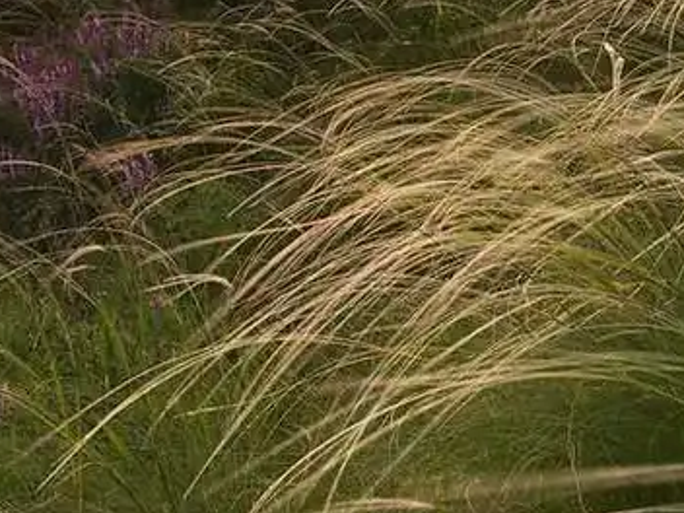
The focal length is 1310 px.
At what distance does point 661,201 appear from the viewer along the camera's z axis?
307 centimetres

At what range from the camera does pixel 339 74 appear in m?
5.23

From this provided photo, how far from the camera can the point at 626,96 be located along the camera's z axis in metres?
3.23

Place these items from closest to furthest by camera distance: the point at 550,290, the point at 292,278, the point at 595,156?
the point at 550,290, the point at 595,156, the point at 292,278

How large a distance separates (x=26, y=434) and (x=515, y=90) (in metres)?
1.54

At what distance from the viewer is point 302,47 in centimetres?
612

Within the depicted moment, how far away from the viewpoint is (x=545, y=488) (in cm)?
219

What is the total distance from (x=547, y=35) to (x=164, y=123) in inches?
58.4

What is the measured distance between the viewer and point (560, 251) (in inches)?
90.9

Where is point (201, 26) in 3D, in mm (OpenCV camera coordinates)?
(-636, -1065, 6162)

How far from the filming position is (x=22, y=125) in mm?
5370

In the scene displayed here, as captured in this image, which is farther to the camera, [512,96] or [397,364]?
[512,96]

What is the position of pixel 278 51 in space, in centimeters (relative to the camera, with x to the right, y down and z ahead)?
(-28, -93, 601)

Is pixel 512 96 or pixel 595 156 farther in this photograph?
pixel 512 96

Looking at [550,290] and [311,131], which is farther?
[311,131]

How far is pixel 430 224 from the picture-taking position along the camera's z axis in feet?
9.01

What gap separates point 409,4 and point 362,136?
5.36 ft

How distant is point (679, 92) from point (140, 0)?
4.46 meters

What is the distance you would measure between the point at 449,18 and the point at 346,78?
4.17 ft

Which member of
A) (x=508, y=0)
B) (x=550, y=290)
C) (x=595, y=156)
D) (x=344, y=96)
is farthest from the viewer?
(x=508, y=0)

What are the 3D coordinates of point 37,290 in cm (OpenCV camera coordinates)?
(-88, 9, 415)

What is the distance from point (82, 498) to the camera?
2.65 metres

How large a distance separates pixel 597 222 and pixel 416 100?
126 centimetres
